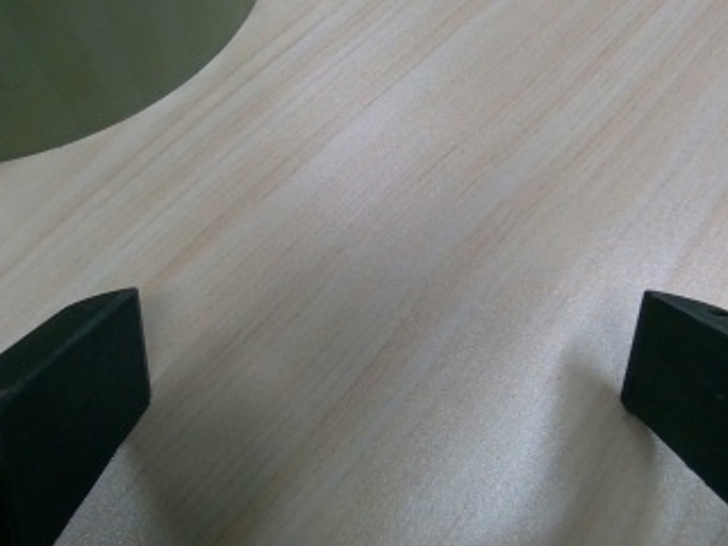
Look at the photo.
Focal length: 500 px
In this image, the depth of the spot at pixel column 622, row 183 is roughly 122 mm.
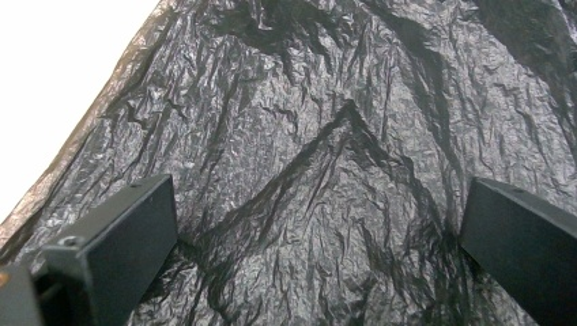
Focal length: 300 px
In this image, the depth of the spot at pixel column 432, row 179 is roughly 106 mm.
